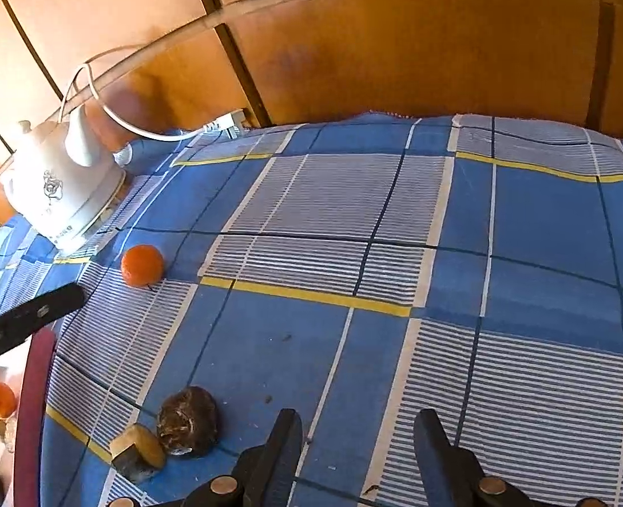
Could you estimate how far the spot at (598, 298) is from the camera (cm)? 15.9
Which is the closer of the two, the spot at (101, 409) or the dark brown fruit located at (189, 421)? dark brown fruit located at (189, 421)
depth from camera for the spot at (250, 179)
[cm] 33.9
